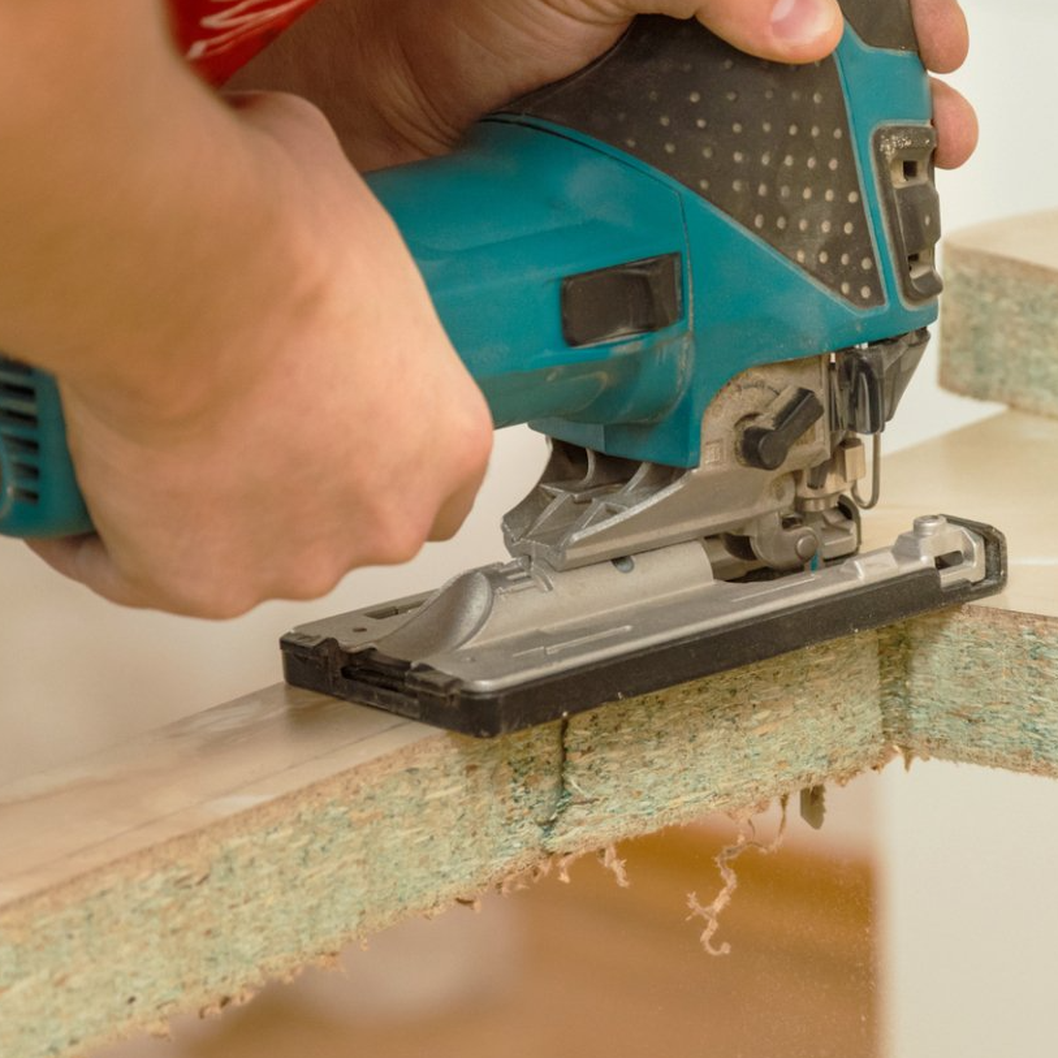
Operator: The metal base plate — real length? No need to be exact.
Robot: 16 cm
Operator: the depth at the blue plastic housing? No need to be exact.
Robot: 69 cm
